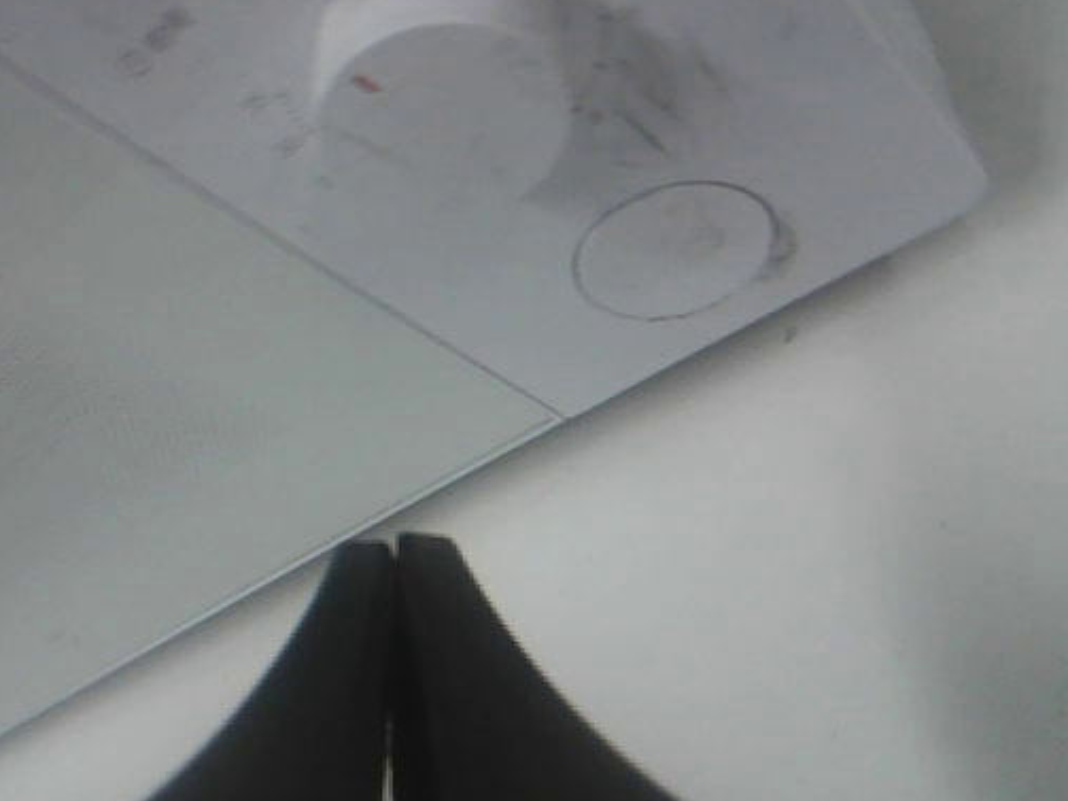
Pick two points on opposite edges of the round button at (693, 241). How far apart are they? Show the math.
Actual size: about 3.5 cm
Edge pixels: (587, 295), (765, 206)
Size in pixels = sqrt((765 - 587)^2 + (295 - 206)^2) = 199 px
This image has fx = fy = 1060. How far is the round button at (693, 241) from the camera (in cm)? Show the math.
Distance = focal length * actual size / size in pixels = 1060 * 3.5 / 199 = 18.6 cm
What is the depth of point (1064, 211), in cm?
19.5
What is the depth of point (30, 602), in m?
0.301
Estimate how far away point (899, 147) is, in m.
0.176
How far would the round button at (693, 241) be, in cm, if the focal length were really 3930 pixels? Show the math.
Distance = focal length * actual size / size in pixels = 3930 * 3.5 / 199 = 69.1 cm
